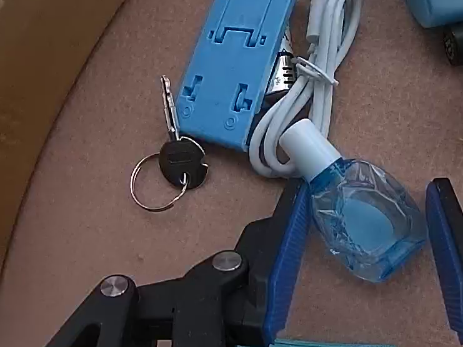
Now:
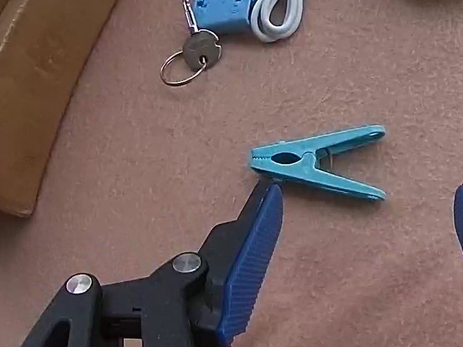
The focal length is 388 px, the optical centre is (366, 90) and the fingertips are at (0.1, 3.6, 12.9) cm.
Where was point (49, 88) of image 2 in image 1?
[2, 169]
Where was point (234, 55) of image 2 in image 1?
[224, 183]
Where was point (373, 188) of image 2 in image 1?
out of view
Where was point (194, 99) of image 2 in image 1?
[168, 228]
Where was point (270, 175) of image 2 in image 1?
out of view
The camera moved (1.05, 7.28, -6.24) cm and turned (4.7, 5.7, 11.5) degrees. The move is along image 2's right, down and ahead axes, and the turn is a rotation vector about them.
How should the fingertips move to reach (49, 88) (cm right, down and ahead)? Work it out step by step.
In image 1: (2, 169)
Lens distortion: too large to triangulate
Estimated depth ~ 15.4 cm
Right of the camera ~ -16.8 cm
Down from the camera ~ -0.1 cm
From the fingertips = (right, down, depth) - fingertips = (-16.8, -0.1, 15.4) - (0.1, 3.6, 12.9) = (-16.9, -3.7, 2.5) cm
Would the fingertips close on that exact spot? no
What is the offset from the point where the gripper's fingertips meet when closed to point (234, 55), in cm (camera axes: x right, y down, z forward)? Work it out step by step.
In image 1: (224, 183)
Lens distortion: noticeable, but triangulation still works here
Without the rotation = (224, 183) rotated by (-4.7, -5.7, -11.5) degrees = (201, 254)
Parallax in y = 254 - 55 = 199 px
Pixels from centre = 254 - 90 = 164 px
Depth = (focal length * move down - pixels from centre * move ahead) / parallax = (388 * 7.28 - 164 * (-6.24)) / 199 = (2824.64 - (-1023.36)) / 199 = 3848 / 199 = 19.3 cm
Right of the camera ~ -6.9 cm
Down from the camera ~ -1.8 cm
From the fingertips = (right, down, depth) - fingertips = (-6.9, -1.8, 19.3) - (0.1, 3.6, 12.9) = (-7.0, -5.4, 6.4) cm
Would the fingertips close on that exact spot? no
